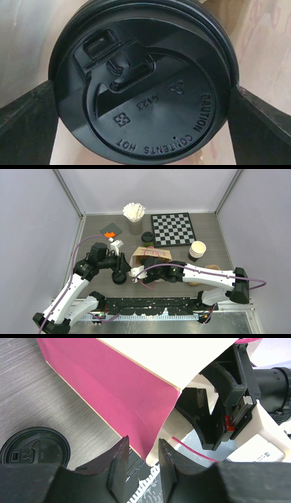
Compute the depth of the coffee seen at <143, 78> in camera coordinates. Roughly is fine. 14 cm
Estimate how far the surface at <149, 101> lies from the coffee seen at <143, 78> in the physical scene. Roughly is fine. 1 cm
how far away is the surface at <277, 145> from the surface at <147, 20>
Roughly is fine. 6 cm
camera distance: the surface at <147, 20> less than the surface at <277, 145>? nope
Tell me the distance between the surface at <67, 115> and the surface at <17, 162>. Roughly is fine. 4 cm
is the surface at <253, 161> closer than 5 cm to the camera nope
